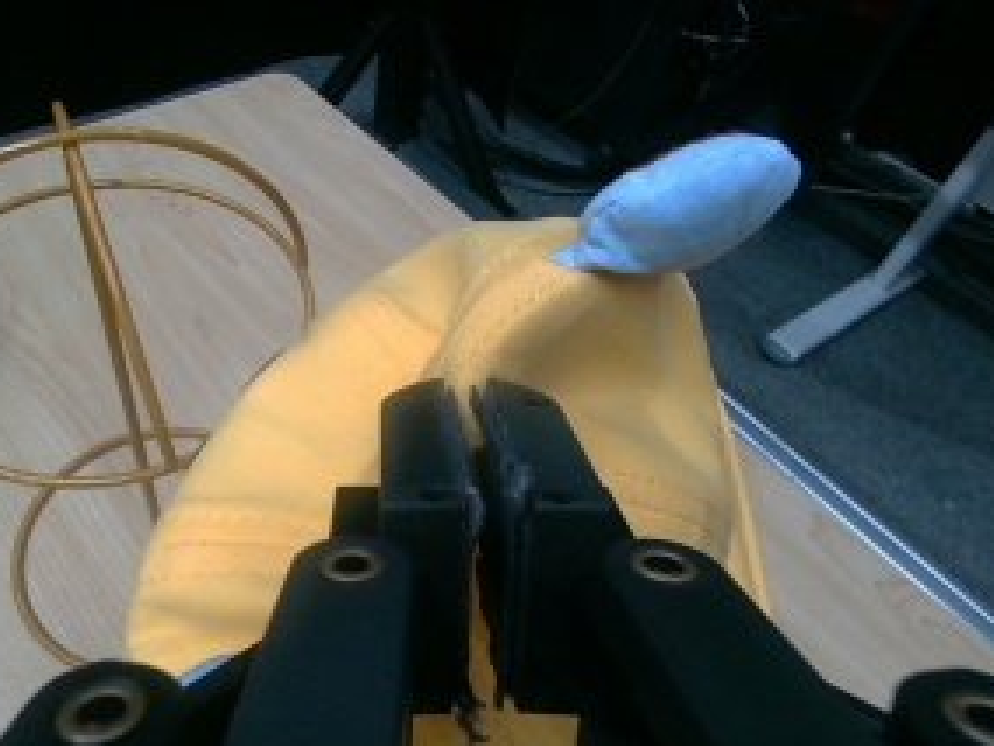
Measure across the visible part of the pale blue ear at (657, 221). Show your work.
Real span ≈ 3.7 cm
Endpoints: (564, 265), (796, 157)
Span in the image = √((796 - 564)² + (265 - 157)²) = 256 px
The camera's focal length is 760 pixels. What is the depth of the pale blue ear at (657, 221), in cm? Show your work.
Distance = focal length × real span / span in the image = 760 × 3.7 / 256 = 11.0 cm
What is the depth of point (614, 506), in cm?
7.7
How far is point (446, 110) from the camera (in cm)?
156.6
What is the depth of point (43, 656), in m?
0.39
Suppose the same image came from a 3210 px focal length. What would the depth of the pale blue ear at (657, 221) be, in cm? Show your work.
Distance = focal length × real span / span in the image = 3210 × 3.7 / 256 = 46.4 cm
